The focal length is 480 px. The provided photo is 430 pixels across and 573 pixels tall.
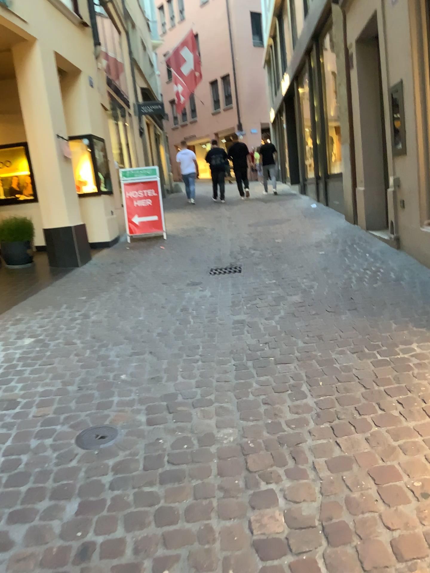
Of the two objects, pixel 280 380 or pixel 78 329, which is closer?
pixel 280 380

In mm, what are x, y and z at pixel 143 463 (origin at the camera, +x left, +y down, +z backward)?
(288, 748, -1946)

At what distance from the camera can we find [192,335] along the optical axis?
131 inches

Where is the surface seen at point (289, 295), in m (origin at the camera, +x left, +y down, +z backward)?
(-0.62, 0.13, -3.93)

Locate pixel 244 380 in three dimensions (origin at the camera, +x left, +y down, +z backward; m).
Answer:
(-0.16, 0.55, -2.60)

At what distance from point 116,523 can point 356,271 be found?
10.8 ft

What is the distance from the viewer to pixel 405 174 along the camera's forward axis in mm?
4387

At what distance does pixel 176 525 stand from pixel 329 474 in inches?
22.7

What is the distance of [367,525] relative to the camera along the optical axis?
150cm

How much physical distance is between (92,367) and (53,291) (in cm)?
216

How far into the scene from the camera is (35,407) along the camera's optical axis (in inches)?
98.1

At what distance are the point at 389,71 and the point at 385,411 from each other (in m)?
3.48

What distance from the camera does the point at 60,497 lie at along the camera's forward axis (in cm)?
178

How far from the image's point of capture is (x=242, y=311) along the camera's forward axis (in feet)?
12.2

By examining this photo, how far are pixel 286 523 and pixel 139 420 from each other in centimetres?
95

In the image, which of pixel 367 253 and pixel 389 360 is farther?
pixel 367 253

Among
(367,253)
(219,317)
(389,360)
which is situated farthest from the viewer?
(367,253)

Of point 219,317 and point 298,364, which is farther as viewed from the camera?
point 219,317

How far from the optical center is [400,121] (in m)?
4.30

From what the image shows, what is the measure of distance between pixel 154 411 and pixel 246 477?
2.29 feet

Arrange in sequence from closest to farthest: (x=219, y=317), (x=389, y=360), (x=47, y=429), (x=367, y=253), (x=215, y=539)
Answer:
1. (x=215, y=539)
2. (x=47, y=429)
3. (x=389, y=360)
4. (x=219, y=317)
5. (x=367, y=253)

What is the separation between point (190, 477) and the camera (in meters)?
1.84

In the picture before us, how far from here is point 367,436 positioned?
192cm
